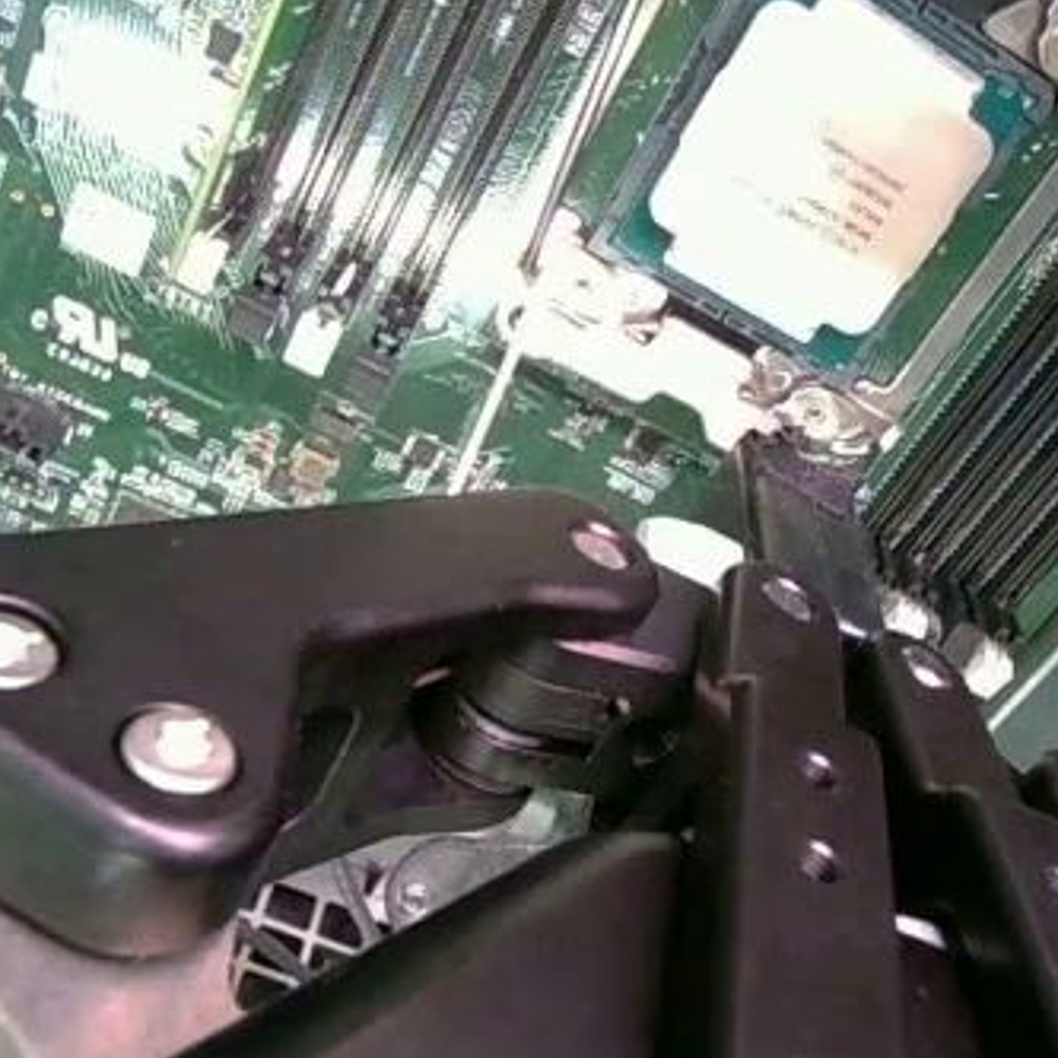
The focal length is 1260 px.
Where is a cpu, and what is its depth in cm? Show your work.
Pixel: (824, 160)
Opposite edges: (733, 303), (911, 32)
Size in the image = √((911 − 733)² + (303 − 32)²) = 324 px
Physical size ≈ 4.8 cm
Depth = focal length × physical size / size in the image = 1260 × 4.8 / 324 = 18.7 cm
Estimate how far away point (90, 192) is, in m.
0.201
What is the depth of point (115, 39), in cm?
18.9
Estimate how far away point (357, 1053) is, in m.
0.064
